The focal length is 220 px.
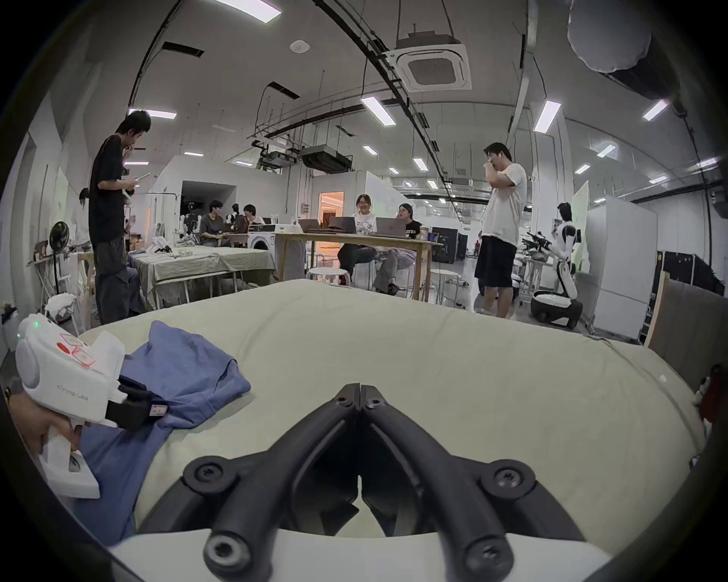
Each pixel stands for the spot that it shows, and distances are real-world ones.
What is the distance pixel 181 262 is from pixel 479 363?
67.18 inches

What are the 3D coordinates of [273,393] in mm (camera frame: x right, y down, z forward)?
(-152, 172, 314)

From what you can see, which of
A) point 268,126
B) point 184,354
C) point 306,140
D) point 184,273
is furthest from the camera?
point 306,140

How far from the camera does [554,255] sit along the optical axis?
6.564 ft

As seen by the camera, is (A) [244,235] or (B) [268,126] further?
(B) [268,126]

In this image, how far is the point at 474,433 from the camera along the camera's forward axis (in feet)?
0.819

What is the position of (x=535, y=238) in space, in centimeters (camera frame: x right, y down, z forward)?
(206.1, -63.3, 201.3)

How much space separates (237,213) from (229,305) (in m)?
5.529

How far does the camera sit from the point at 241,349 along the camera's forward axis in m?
0.428

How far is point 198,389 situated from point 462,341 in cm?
63.1

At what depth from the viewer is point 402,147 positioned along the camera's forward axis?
6.445 metres

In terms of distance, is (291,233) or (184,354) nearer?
(184,354)

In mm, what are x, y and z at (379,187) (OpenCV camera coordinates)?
(529, -3665, 7057)

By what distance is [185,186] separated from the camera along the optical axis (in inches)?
178.78

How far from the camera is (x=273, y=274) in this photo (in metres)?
2.011

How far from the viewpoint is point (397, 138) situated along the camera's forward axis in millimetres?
6133

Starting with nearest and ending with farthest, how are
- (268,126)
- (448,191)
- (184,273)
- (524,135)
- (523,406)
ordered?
(523,406)
(184,273)
(524,135)
(268,126)
(448,191)

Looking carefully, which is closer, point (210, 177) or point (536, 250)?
point (536, 250)

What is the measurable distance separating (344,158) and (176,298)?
6.871 m

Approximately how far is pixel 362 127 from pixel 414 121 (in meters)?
2.996

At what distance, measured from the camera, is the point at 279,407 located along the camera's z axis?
0.287 metres

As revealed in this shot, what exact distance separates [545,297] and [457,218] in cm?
640.6

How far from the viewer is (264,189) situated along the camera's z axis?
6342 millimetres
